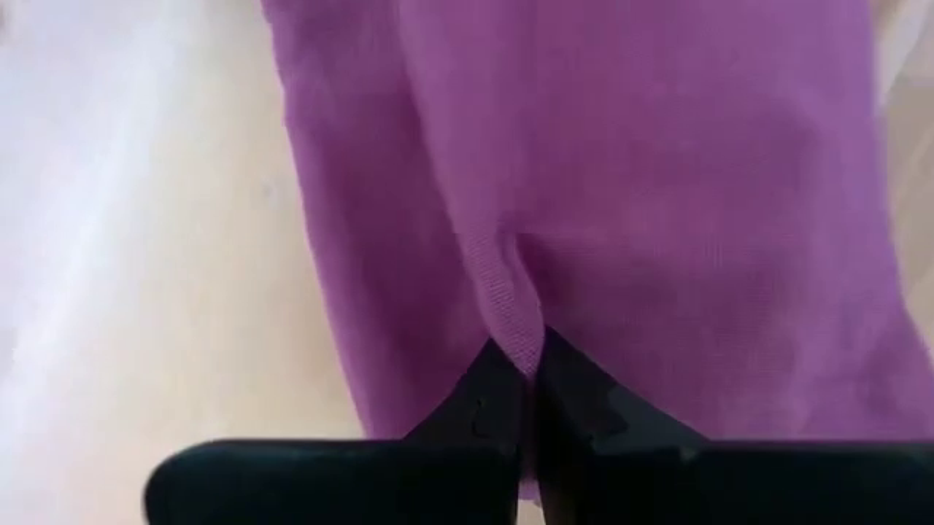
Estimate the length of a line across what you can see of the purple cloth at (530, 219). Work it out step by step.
Real size ≈ 14.7 cm
Edge pixels: (308, 219), (886, 219)
Size in the image = 886 - 308 = 578 px
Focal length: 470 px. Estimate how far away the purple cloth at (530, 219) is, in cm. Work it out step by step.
Distance = focal length * real size / size in the image = 470 * 14.7 / 578 = 12.0 cm
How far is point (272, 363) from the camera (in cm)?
12.8
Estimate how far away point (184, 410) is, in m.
0.130
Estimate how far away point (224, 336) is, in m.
0.127
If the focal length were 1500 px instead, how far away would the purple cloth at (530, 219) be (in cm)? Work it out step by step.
Distance = focal length * real size / size in the image = 1500 * 14.7 / 578 = 38.1 cm
